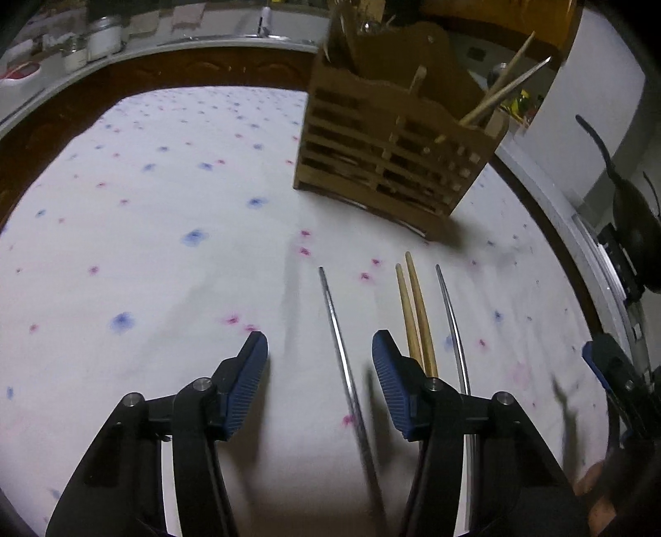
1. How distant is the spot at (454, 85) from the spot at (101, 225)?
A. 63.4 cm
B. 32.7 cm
B
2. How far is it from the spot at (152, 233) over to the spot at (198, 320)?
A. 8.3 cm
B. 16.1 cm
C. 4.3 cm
A
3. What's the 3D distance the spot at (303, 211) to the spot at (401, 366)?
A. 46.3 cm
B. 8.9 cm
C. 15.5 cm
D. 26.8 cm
C
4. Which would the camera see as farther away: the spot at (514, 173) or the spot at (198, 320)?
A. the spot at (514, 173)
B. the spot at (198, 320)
A
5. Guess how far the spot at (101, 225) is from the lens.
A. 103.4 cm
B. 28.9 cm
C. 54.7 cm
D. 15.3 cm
D
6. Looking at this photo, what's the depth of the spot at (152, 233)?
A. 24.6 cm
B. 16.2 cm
B
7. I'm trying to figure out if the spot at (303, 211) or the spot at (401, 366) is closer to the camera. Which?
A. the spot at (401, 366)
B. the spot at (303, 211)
A
